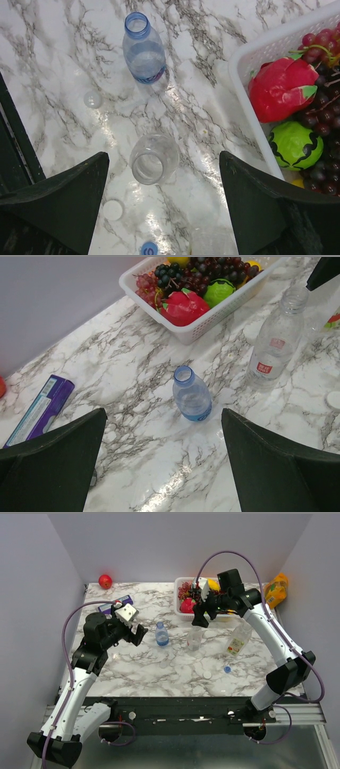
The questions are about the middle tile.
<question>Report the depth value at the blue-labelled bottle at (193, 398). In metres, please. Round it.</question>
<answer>I'd say 0.33 m.</answer>
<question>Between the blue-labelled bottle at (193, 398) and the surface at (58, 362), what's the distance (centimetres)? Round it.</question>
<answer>Estimated: 43 cm.</answer>
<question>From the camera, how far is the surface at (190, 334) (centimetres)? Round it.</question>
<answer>Estimated at 47 cm.</answer>
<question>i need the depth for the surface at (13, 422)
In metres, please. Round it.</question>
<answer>It's about 0.51 m away.</answer>
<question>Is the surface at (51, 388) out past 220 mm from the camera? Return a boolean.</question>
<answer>true</answer>
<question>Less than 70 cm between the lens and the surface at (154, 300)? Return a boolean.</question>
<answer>true</answer>
